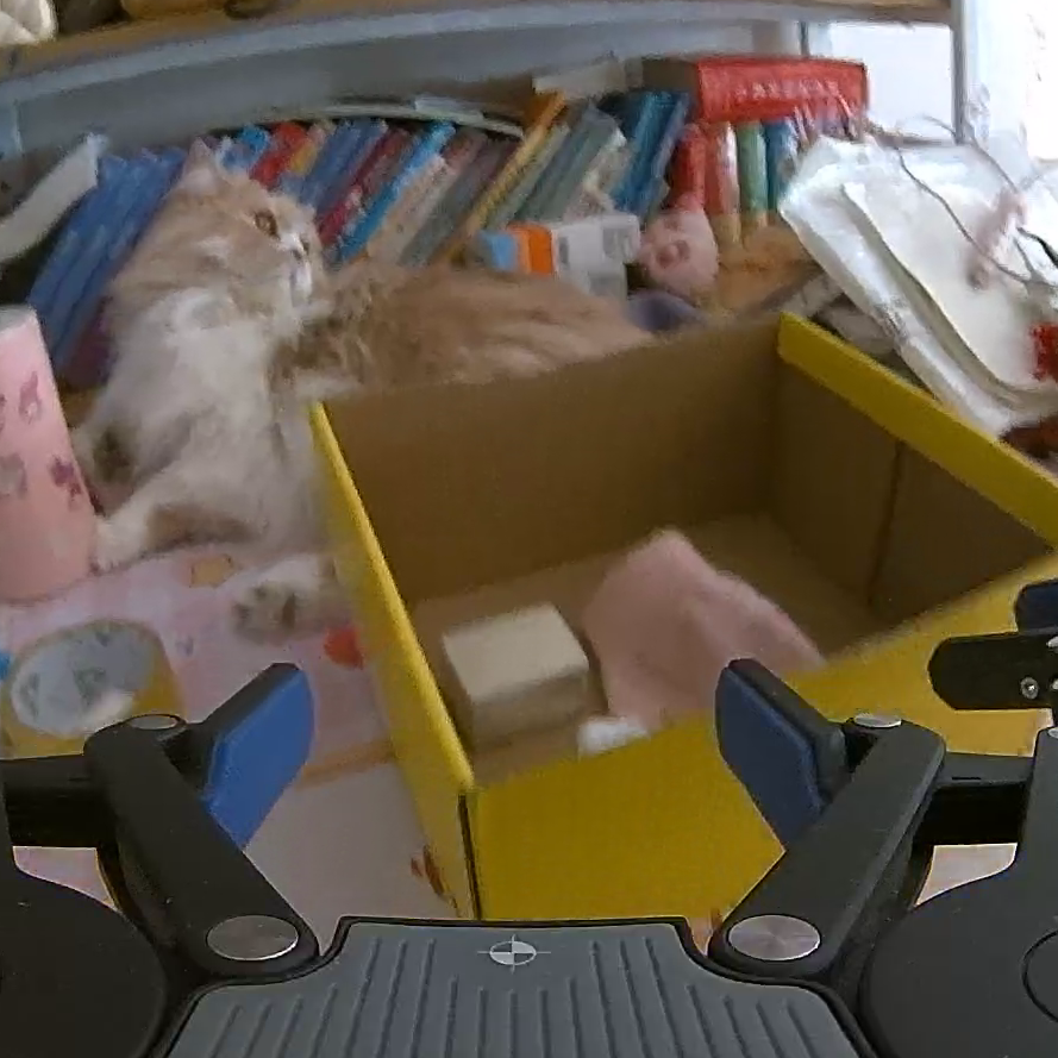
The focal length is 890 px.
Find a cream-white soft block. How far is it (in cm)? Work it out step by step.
Location: (523, 675)
Opposite edges: (501, 616), (532, 731)
Size in the image = sqrt((532 - 501)**2 + (731 - 616)**2) = 119 px
Physical size ~ 5.0 cm
Distance from the camera = focal length * physical size / size in the image = 890 * 5.0 / 119 = 37.4 cm
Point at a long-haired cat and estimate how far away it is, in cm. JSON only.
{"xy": [231, 326], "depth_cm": 54.0}
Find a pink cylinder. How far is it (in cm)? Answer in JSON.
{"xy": [26, 514], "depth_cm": 45.9}
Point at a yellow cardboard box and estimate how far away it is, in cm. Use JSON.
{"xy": [872, 514], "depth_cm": 39.0}
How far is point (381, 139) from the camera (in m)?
0.699
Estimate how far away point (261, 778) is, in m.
0.111
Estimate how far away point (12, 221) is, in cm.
58.0
